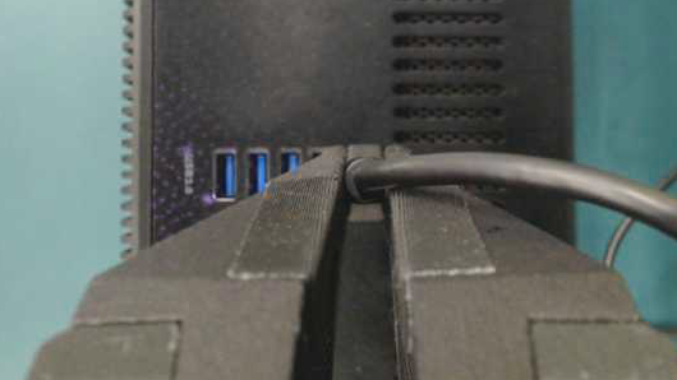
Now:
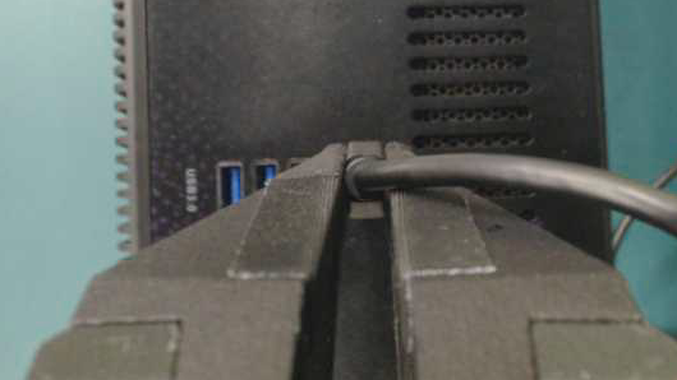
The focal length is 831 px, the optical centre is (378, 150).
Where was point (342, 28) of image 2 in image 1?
[332, 30]
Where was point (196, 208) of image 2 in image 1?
[192, 190]
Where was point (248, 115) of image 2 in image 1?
[243, 107]
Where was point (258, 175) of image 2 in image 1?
[250, 162]
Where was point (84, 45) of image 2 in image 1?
[104, 31]
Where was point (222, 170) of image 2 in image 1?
[218, 156]
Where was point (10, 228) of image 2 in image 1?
[30, 203]
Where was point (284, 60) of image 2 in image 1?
[277, 58]
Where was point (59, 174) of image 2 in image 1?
[76, 153]
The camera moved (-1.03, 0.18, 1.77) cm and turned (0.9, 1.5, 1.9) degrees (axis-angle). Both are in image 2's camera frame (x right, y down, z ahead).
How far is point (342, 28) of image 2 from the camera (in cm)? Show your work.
In image 1: (332, 30)
Lens distortion: small
Corrected for the turn = (332, 30) rotated by (-0.9, -1.5, -1.9) degrees = (307, 45)
Disparity in x = 307 - 342 = -35 px
Pixels from centre = 307 - 378 = -71 px
Depth = (focal length * move right - pixels from centre * move ahead) / disparity = (831 * (-1.03) - (-71) * 1.77) / (-35) = (-855.93 - (-125.67)) / (-35) = -730.26 / (-35) = 20.9 cm
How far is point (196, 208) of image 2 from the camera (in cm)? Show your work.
In image 1: (192, 190)
Lens distortion: small
Corrected for the turn = (192, 190) rotated by (-0.9, -1.5, -1.9) degrees = (170, 210)
Disparity in x = 170 - 196 = -26 px
Pixels from centre = 170 - 378 = -208 px
Depth = (focal length * move right - pixels from centre * move ahead) / disparity = (831 * (-1.03) - (-208) * 1.77) / (-26) = (-855.93 - (-368.16)) / (-26) = -487.77 / (-26) = 18.8 cm
